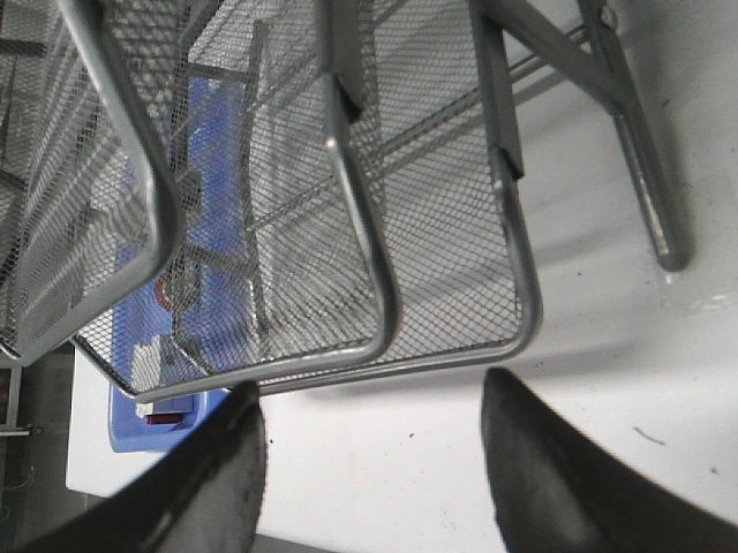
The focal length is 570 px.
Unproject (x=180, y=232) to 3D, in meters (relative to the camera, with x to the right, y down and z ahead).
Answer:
(-0.037, -0.006, 0.114)

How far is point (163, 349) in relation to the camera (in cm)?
31.2

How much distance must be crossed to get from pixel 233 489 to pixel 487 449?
0.158 feet

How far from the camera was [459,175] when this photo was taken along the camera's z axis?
266mm

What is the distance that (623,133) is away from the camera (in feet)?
0.650

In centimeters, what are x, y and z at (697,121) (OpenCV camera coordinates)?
(11.2, -4.8, 19.3)

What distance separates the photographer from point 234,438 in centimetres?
9.2

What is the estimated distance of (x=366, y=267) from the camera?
129 mm

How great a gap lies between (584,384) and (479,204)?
0.089 metres

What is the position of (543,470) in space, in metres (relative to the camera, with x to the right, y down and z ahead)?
(0.025, 0.029, 0.081)

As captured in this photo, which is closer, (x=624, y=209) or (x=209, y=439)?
(x=209, y=439)

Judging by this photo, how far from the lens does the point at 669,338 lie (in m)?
0.192

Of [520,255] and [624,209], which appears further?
[624,209]

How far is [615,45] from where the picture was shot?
203mm

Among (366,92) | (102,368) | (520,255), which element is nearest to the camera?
(366,92)

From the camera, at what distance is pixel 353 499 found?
31.9 centimetres

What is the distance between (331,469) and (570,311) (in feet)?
0.613

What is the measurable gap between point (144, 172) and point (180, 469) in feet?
0.179

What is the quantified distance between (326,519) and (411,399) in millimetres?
109

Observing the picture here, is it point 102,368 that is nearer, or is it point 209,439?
point 209,439

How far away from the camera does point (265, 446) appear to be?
0.367ft

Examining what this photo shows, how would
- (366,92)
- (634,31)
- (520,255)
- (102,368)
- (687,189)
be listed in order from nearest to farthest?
(366,92) < (520,255) < (687,189) < (634,31) < (102,368)

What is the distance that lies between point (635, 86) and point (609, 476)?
178 mm
